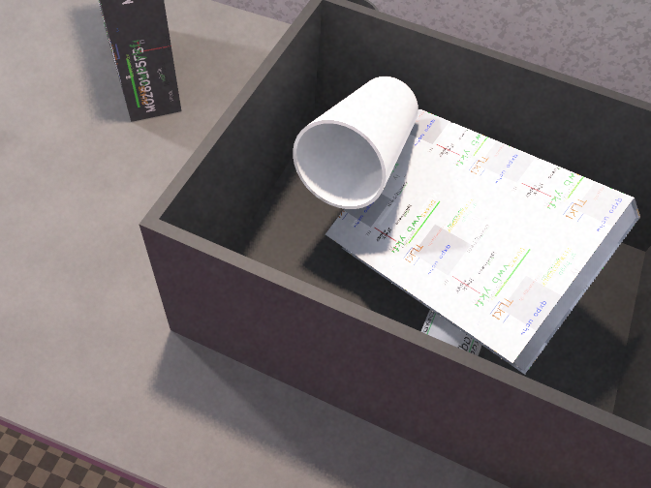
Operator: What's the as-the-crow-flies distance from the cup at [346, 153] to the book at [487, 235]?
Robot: Approximately 15.1 centimetres
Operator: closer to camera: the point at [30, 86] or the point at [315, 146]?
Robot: The point at [315, 146]
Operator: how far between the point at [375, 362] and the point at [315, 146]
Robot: Approximately 20.2 centimetres
